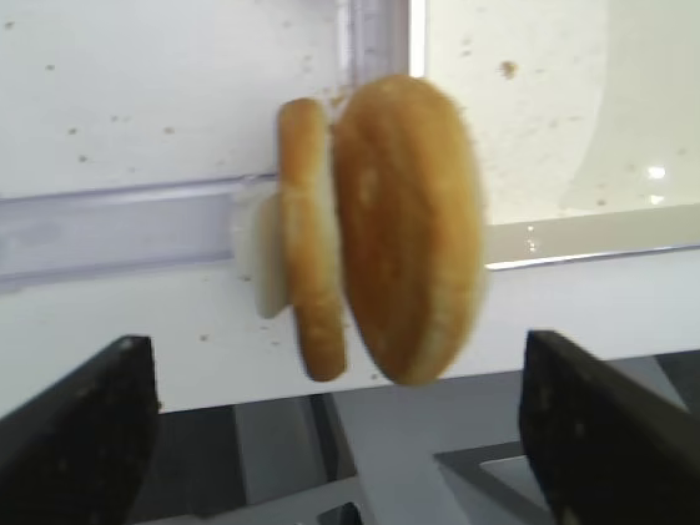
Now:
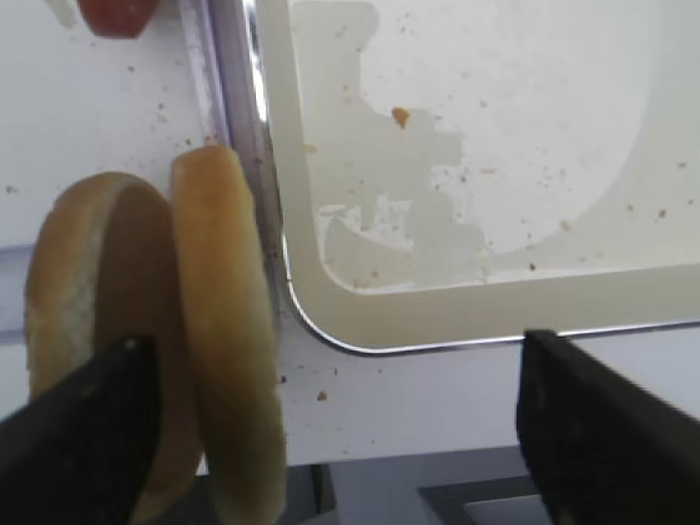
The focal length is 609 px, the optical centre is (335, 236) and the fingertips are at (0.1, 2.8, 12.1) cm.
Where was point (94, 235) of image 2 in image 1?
[326, 136]
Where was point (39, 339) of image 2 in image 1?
[298, 207]
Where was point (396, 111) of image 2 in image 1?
[505, 64]
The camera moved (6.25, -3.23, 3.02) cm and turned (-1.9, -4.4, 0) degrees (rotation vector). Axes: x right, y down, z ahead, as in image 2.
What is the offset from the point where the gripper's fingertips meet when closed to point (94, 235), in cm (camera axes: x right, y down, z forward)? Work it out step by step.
In image 1: (326, 136)
Lens distortion: small
Corrected for the turn = (326, 136) rotated by (1.9, 4.4, 0) degrees = (373, 115)
Parallax in x = 373 − 94 = 279 px
Pixels from centre = 373 − 335 = 38 px
Depth = (focal length × move right − pixels from centre × move ahead) ÷ parallax = (609 × 6.25 − 38 × 3.02) ÷ 279 = (3806.25 − 114.76) ÷ 279 = 3691.49 ÷ 279 = 13.2 cm
Right of the camera = (x − centre x) × depth ÷ focal length = (94 − 335) × 13.2 ÷ 609 = -5.2 cm
Down from the camera = (y − centre y) × depth ÷ focal length = (235 − 236) × 13.2 ÷ 609 = 0.0 cm
From the fingertips = (right, down, depth) − fingertips = (-5.2, 0.0, 13.2) − (0.1, 2.8, 12.1) = (-5.3, -2.8, 1.1) cm
If I closed now, would that point be between the fingertips? no
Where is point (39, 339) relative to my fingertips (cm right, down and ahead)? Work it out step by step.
In image 1: (298, 207)
Lens distortion: small
Corrected for the turn = (298, 207) rotated by (1.9, 4.4, 0) degrees = (345, 187)
Parallax in x = 345 − 39 = 306 px
Pixels from centre = 345 − 335 = 10 px
Depth = (focal length × move right − pixels from centre × move ahead) ÷ parallax = (609 × 6.25 − 10 × 3.02) ÷ 306 = (3806.25 − 30.2) ÷ 306 = 3776.05 ÷ 306 = 12.3 cm
Right of the camera = (x − centre x) × depth ÷ focal length = (39 − 335) × 12.3 ÷ 609 = -6.0 cm
Down from the camera = (y − centre y) × depth ÷ focal length = (339 − 236) × 12.3 ÷ 609 = 2.1 cm
From the fingertips = (right, down, depth) − fingertips = (-6.0, 2.1, 12.3) − (0.1, 2.8, 12.1) = (-6.1, -0.7, 0.2) cm
If I closed now, would that point be between the fingertips? no
